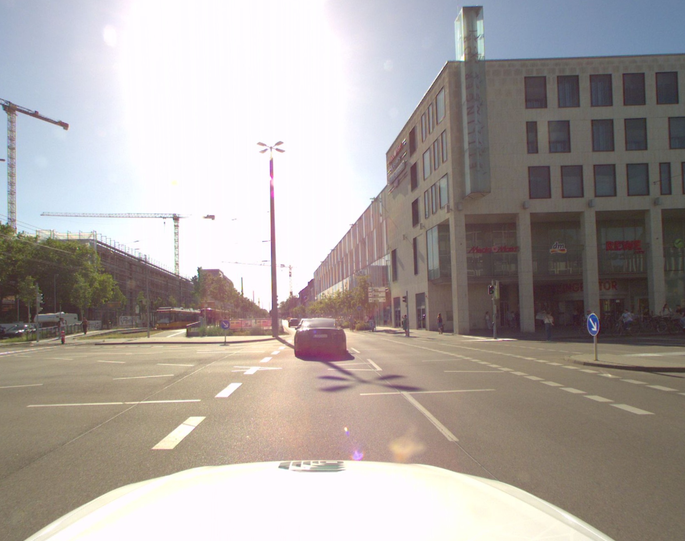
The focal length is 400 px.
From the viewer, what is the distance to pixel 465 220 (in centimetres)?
3217

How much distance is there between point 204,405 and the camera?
642 cm

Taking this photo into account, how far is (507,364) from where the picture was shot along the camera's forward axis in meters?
11.5

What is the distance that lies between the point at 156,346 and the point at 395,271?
32.0 metres

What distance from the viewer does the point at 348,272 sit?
7784cm

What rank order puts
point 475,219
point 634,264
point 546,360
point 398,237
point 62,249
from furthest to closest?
point 62,249 > point 398,237 > point 634,264 > point 475,219 > point 546,360

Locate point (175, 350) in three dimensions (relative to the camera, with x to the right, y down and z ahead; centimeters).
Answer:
(-819, 383, 1843)

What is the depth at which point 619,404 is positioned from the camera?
666 centimetres

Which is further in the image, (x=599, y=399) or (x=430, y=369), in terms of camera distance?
(x=430, y=369)

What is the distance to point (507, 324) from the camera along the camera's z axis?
39835 millimetres

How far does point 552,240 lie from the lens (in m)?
36.2

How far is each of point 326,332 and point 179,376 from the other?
18.5ft

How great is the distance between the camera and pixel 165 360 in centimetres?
1368

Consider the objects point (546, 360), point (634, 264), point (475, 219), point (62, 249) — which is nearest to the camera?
point (546, 360)

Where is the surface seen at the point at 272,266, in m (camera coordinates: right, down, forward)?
(-5.54, -0.24, 30.62)

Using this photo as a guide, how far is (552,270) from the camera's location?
3586 centimetres

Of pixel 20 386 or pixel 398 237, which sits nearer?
pixel 20 386

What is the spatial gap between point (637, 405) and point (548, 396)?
1210 millimetres

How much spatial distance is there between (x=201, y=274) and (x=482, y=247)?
81.4ft

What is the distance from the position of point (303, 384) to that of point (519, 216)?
29.1 metres

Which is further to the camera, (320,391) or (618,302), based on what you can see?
(618,302)

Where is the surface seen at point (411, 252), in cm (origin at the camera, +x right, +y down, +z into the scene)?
(673, -170, 4178)

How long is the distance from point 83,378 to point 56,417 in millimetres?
4546
